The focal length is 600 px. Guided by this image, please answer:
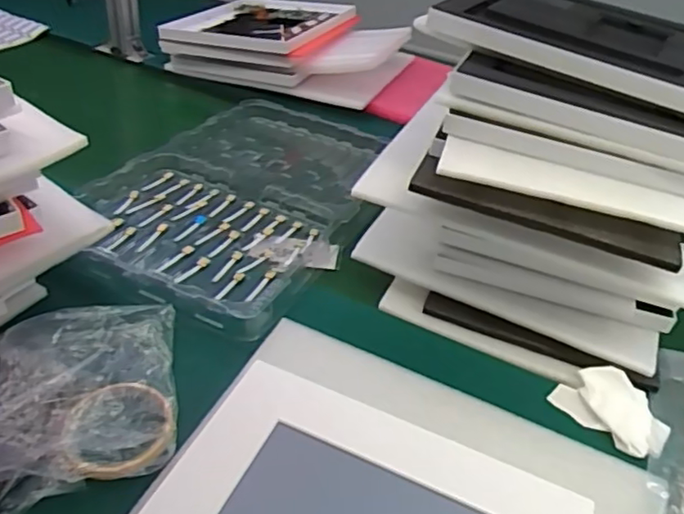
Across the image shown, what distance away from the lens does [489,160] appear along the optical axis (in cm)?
56.0

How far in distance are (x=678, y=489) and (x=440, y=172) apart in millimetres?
335

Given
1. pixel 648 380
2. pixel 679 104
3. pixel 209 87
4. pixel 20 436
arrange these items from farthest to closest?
pixel 209 87 → pixel 648 380 → pixel 679 104 → pixel 20 436

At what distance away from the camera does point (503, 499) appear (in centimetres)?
45.5

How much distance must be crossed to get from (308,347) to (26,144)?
0.999 feet

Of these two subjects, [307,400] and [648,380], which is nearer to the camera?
[307,400]

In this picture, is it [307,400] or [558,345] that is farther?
[558,345]

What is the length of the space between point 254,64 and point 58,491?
753mm

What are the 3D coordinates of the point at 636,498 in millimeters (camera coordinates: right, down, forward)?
(242, 198, 490)

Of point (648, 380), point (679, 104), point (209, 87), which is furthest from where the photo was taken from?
point (209, 87)

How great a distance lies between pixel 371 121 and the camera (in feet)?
3.25

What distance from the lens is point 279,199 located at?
795mm

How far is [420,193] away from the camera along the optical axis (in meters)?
0.57

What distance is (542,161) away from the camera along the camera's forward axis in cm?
55.6

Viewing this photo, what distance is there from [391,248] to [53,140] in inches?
13.68

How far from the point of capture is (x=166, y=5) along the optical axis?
4.930 ft

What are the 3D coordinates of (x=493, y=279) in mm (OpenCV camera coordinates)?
(164, 24, 645)

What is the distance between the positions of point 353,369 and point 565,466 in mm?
201

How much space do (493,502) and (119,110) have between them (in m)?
0.98

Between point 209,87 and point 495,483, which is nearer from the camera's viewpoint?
point 495,483

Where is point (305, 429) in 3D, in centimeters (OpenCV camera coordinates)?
(-3.0, 14.2, 49.2)

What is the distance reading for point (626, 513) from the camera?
478mm

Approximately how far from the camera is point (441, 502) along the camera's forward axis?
0.45 meters
